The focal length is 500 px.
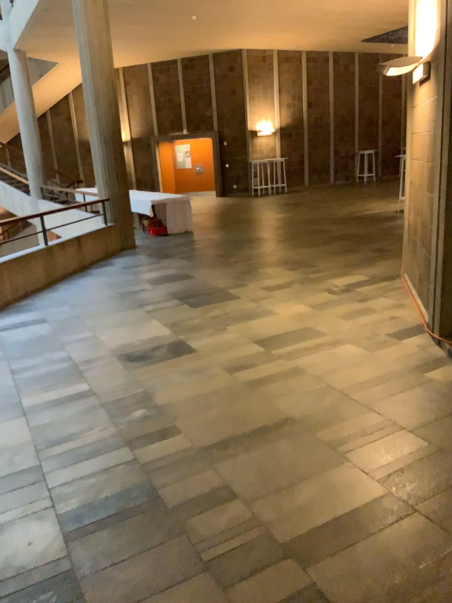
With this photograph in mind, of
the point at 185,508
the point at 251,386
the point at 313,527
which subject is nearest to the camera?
the point at 313,527

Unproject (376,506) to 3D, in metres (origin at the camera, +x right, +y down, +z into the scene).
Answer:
(0.66, 0.92, 2.20)

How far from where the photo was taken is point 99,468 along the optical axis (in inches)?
103

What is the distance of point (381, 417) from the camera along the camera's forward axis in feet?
9.54

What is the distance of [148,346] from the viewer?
4.25 metres

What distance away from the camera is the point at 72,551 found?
208 cm

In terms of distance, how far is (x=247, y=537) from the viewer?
2.08 meters

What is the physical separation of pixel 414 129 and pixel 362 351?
2.14 m

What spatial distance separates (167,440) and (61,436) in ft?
2.12

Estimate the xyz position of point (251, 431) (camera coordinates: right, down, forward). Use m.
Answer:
(0.15, 0.78, 2.88)

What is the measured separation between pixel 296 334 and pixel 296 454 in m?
1.77

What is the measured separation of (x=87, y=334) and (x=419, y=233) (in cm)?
318

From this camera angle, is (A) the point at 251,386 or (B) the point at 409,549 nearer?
(B) the point at 409,549

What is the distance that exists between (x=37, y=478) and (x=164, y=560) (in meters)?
0.93

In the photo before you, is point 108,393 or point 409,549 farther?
point 108,393

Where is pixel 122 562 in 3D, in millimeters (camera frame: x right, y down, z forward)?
(-407, 1062, 1997)

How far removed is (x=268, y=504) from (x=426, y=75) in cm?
352

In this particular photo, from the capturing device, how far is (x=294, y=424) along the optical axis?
291 cm

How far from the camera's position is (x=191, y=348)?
4.14 meters

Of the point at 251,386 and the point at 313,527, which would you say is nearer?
the point at 313,527

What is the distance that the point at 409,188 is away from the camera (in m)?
4.93

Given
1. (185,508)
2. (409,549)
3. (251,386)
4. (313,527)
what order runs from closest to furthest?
(409,549) → (313,527) → (185,508) → (251,386)

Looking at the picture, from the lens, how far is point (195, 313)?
500cm
